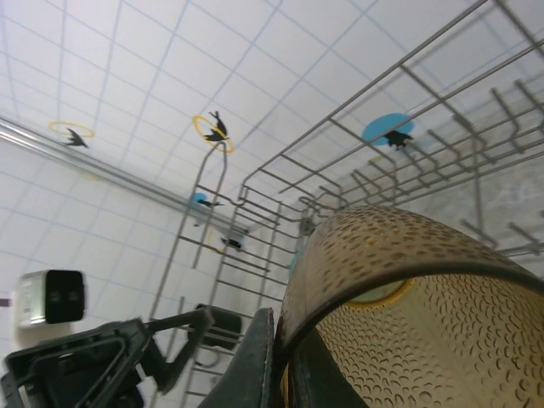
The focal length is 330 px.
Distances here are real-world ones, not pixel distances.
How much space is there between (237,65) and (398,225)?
0.455m

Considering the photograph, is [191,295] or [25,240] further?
[191,295]

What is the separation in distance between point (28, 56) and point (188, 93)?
10.86 inches

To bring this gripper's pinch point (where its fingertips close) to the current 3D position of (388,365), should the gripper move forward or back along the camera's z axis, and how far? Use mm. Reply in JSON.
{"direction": "forward", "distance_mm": 25}

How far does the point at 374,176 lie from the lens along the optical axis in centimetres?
57.0

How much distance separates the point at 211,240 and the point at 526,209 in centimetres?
76.5

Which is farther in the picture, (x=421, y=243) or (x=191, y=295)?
(x=191, y=295)

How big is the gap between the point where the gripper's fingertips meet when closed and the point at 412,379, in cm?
5.5

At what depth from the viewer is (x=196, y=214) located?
3.025 feet

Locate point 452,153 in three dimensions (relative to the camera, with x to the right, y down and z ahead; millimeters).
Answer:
(234, -67, 435)

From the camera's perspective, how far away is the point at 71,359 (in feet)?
0.657

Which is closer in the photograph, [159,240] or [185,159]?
[185,159]

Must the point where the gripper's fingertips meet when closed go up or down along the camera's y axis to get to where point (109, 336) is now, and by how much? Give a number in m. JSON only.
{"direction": "down", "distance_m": 0.045}

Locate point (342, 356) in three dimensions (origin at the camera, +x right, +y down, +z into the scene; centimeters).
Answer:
(2.5, 5.7, 12.4)

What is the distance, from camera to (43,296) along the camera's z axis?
247mm

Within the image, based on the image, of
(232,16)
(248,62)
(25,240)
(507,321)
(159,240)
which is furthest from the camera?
(159,240)

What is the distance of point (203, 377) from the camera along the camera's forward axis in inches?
30.60

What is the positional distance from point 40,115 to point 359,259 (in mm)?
833

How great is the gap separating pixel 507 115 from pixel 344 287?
41.8cm

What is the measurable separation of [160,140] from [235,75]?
27.1cm

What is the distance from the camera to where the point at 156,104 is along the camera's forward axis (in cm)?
59.6

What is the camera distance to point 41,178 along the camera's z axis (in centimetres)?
76.5

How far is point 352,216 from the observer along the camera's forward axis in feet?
0.375

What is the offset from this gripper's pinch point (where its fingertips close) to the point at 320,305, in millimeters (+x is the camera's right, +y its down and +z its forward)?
(7, -14, -27)

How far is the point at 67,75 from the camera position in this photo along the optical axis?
1.880 feet

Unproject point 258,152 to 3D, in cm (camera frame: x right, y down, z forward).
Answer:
(-3.2, -10.2, 65.7)

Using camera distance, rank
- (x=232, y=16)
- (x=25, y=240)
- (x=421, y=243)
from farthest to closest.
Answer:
1. (x=25, y=240)
2. (x=232, y=16)
3. (x=421, y=243)
